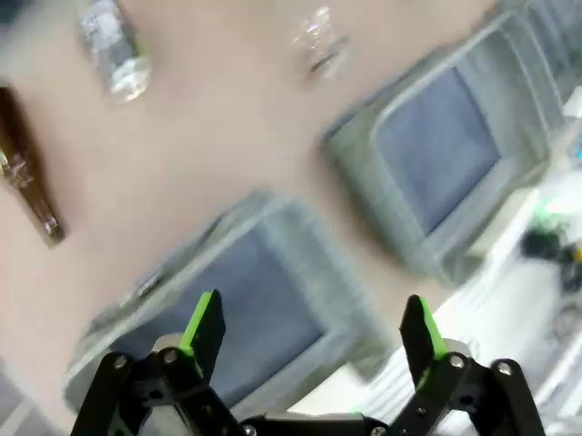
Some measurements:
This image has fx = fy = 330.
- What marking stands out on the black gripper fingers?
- Bright green strips
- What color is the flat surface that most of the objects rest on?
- Pinkish beige
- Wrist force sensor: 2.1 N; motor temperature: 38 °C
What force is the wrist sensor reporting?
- 2.1 N
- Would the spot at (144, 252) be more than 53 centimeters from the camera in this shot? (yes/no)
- no
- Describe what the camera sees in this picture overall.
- A blurry view looks down past a black gripper with bright green strips at two open grey bins on a flat surface. A brown bottle, a clear crumpled-looking item and a small shiny clear object lie nearby. The right edge shows a cluttered, pale background.
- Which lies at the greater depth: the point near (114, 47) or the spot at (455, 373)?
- the point near (114, 47)
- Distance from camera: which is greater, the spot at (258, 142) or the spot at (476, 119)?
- the spot at (476, 119)
